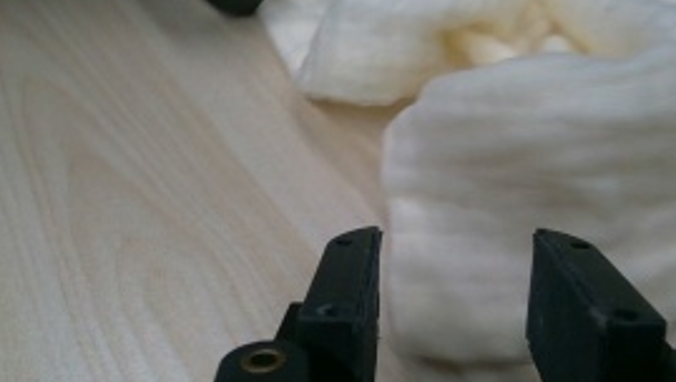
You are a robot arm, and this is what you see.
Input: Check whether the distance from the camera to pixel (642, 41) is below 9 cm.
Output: No
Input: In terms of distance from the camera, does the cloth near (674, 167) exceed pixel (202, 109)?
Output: No
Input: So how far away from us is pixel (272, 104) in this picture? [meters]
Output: It's about 0.168 m away.
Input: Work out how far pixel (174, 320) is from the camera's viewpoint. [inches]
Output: 5.4 in from the camera.
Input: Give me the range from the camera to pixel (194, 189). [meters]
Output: 0.157 m from the camera.
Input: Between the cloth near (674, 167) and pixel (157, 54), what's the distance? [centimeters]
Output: ~16.0 cm
